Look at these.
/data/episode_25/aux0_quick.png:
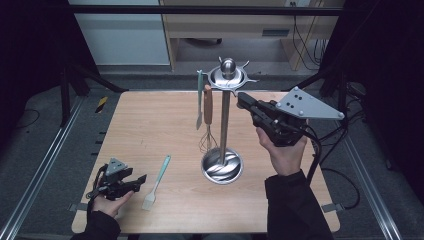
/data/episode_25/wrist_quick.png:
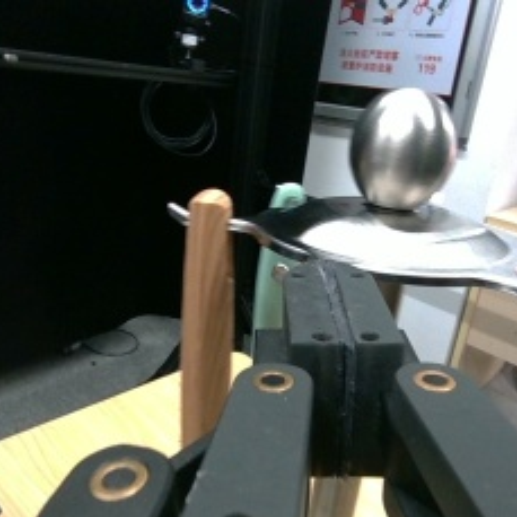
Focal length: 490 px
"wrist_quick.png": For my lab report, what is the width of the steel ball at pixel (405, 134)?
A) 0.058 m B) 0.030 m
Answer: B
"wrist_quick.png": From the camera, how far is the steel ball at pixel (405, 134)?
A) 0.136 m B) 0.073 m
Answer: A
